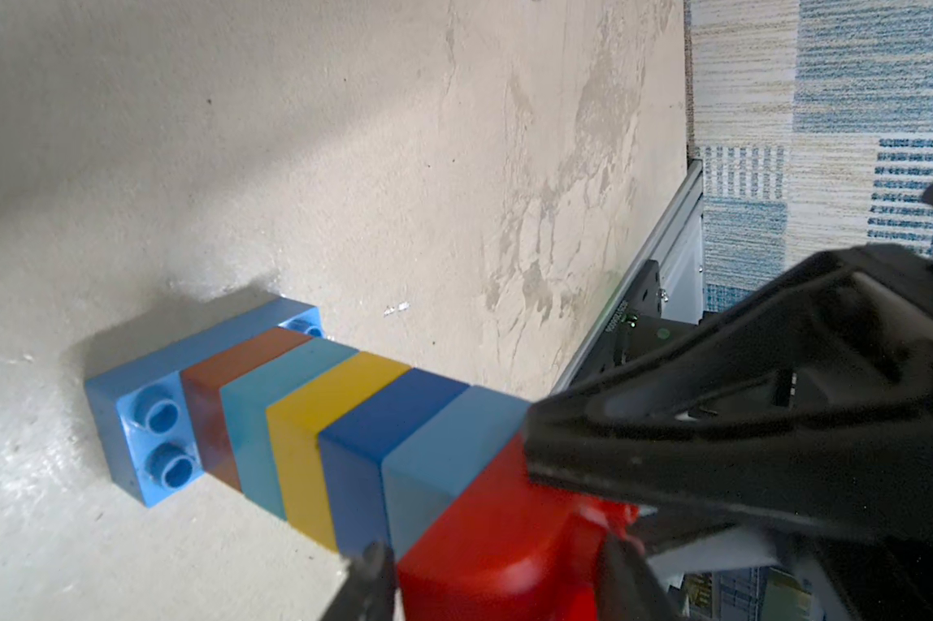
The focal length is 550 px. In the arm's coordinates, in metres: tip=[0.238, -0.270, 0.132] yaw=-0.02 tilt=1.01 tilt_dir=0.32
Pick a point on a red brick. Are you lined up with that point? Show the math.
Red brick: at (489, 597)
Spot straight below the gripper: (359, 500)
Offset right in the picture ≈ -0.010 m (as if seen from straight overhead; perspective puts the point's pixel right of the landing spot)
Offset up in the picture ≈ 0.004 m
Picture right, in the arm's axes = (cos(yaw), sin(yaw)) = (cos(-0.02), sin(-0.02)) = (1.000, -0.020)
Picture up, in the arm's axes = (-sin(yaw), cos(yaw)) = (0.020, 1.000)
Move = offset right · picture right + offset up · picture up = -0.010 · (1.000, -0.020) + 0.004 · (0.020, 1.000) = (-0.010, 0.004) m
Goal = tip + move = (0.238, -0.270) + (-0.010, 0.004) = (0.228, -0.266) m
Length of the move = √((-0.010)² + 0.004²) = 0.011 m
Lined up (within 0.02 m)? 0.011 < 0.02, so yes
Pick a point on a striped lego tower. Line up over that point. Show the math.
Striped lego tower: at (288, 430)
Spot straight below the gripper: (359, 500)
Offset right in the picture ≈ 0.002 m
Offset up in the picture ≈ 0.007 m
Picture right, in the arm's axes = (cos(yaw), sin(yaw)) = (cos(-0.02), sin(-0.02)) = (1.000, -0.020)
Picture up, in the arm's axes = (-sin(yaw), cos(yaw)) = (0.020, 1.000)
Move = offset right · picture right + offset up · picture up = 0.002 · (1.000, -0.020) + 0.007 · (0.020, 1.000) = (0.002, 0.007) m
Goal = tip + move = (0.238, -0.270) + (0.002, 0.007) = (0.240, -0.263) m
Length of the move = √(0.002² + 0.007²) = 0.007 m
Lined up before the move (within 0.02 m)? 0.007 < 0.02, so yes
